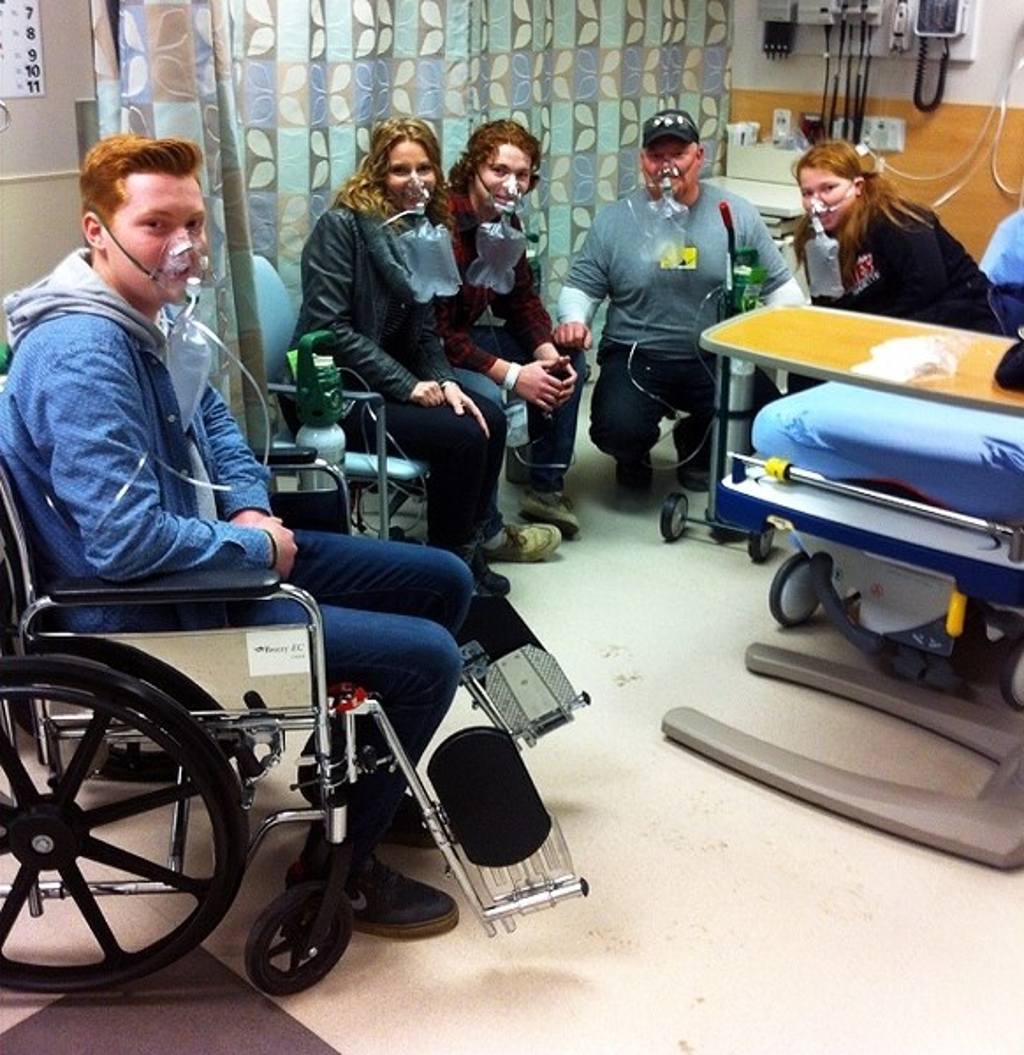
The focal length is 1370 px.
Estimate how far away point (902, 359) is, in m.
2.17
